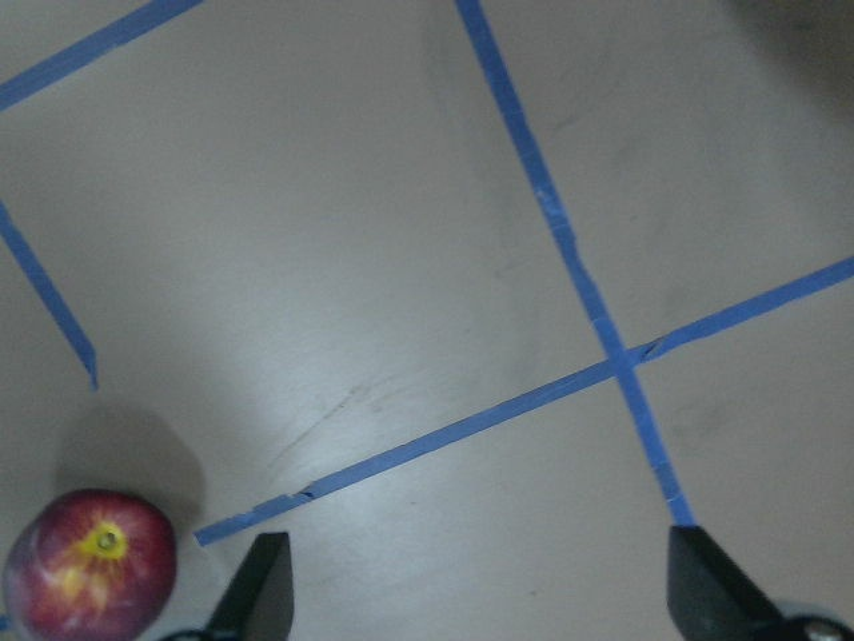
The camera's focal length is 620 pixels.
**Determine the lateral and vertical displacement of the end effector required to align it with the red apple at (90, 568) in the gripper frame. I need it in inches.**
You'd move 6.5 inches left and 2.6 inches down.

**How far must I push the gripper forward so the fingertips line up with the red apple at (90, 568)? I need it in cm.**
Roughly 11.2 centimeters.

